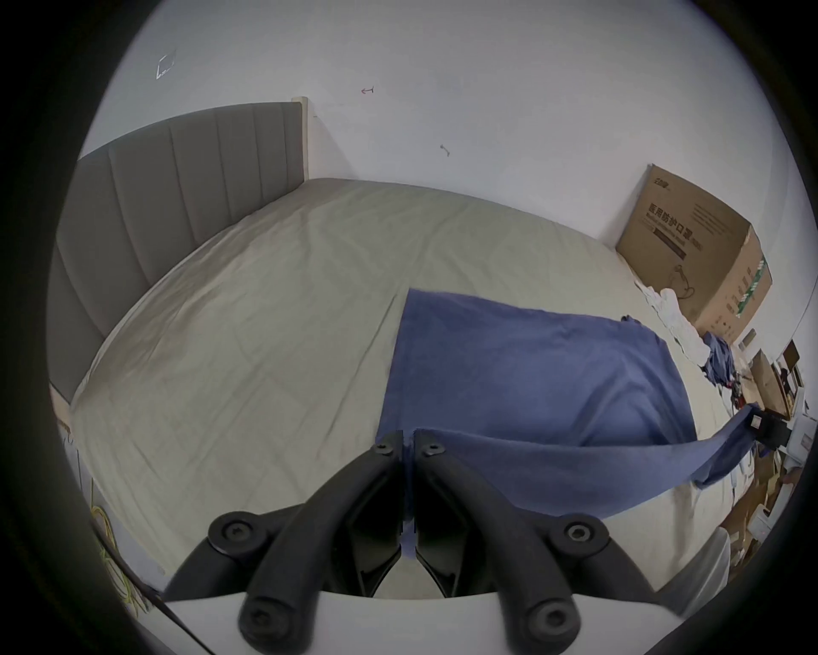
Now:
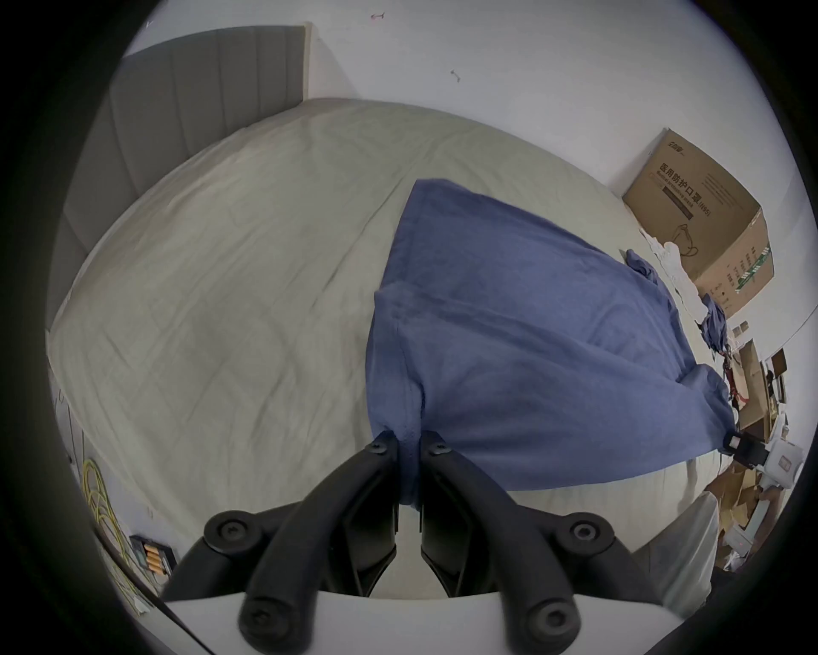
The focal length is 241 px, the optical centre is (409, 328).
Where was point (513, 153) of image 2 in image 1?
[503, 232]
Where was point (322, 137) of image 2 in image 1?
[320, 240]
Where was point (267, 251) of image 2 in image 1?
[276, 388]
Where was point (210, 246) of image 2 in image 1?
[224, 374]
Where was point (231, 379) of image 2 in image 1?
[259, 505]
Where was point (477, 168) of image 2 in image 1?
[467, 266]
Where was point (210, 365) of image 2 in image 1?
[239, 491]
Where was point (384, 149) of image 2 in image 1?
[378, 255]
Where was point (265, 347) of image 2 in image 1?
[283, 482]
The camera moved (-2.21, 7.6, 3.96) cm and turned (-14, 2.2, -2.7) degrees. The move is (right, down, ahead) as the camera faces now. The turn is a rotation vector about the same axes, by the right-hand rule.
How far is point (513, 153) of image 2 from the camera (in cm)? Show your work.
Same point in image 1: (503, 232)
Lens distortion: too large to triangulate
Estimated depth ≈ 51.3 cm
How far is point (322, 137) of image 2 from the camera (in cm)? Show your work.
Same point in image 1: (320, 240)
Lens distortion: too large to triangulate
Estimated depth ≈ 36.0 cm
